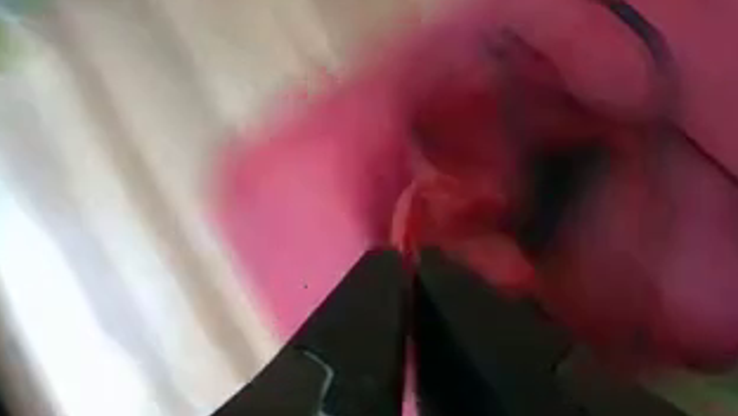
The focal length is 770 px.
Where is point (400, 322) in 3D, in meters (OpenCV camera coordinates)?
(0.003, 0.012, 0.081)

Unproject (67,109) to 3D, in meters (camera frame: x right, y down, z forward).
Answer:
(-0.146, -0.047, 0.364)

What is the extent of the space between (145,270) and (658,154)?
226 millimetres

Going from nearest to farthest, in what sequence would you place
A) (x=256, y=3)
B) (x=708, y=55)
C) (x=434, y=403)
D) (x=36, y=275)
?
(x=434, y=403) < (x=708, y=55) < (x=256, y=3) < (x=36, y=275)

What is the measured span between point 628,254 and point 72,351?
10.45 inches

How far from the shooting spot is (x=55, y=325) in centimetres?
38.0

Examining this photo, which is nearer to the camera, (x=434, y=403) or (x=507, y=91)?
(x=434, y=403)

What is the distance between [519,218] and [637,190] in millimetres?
40

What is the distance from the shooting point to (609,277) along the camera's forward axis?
264 mm

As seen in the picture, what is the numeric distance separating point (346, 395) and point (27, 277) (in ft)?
1.193

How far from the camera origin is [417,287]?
0.092 m

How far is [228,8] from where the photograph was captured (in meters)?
0.320

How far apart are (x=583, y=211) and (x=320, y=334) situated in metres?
0.202

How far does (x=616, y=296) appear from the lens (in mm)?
263

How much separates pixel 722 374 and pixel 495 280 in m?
0.076

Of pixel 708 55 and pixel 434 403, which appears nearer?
pixel 434 403

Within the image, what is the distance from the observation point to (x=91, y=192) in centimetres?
36.2

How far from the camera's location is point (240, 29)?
318 mm

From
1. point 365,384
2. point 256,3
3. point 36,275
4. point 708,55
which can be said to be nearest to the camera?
point 365,384

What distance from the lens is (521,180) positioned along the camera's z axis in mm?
264

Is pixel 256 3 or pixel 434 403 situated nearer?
pixel 434 403

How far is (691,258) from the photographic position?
0.253 metres

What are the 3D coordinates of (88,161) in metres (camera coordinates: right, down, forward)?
(-0.134, -0.022, 0.361)
